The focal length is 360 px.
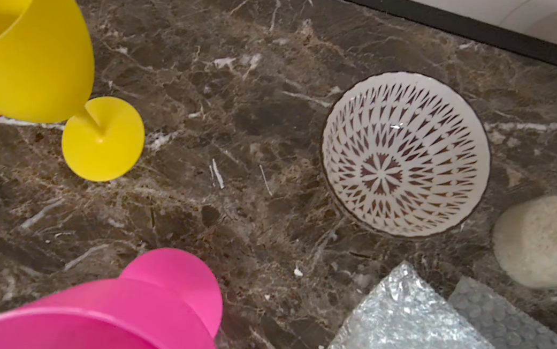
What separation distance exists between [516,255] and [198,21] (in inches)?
12.65

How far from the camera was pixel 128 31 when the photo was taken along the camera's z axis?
0.345m

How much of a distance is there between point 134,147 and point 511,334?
0.326m

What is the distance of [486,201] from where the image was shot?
0.325m

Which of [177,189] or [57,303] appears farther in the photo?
[177,189]

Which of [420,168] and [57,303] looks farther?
[420,168]

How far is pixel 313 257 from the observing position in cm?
29.7

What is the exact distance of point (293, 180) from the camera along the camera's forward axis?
0.315m

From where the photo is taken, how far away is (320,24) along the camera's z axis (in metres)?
0.363

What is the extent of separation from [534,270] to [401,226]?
0.097m

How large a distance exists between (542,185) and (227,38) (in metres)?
0.294

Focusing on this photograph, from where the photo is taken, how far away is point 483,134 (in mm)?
275

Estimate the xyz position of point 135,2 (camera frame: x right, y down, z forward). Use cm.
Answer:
(-14.1, -15.4, 35.5)

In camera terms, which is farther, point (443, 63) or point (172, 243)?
point (443, 63)

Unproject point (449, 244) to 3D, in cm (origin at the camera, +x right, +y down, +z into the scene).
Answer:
(13.5, 5.5, 31.1)

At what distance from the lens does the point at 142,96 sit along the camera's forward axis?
326mm

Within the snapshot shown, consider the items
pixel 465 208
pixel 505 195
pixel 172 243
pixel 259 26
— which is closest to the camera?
pixel 465 208

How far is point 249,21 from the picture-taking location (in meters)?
0.358

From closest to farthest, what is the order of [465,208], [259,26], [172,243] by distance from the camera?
[465,208] < [172,243] < [259,26]

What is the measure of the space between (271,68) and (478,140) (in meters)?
0.174

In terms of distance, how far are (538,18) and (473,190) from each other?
21.2 cm

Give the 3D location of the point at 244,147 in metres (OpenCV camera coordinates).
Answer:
(-0.032, -0.021, 0.320)

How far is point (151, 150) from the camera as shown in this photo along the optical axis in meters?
0.312
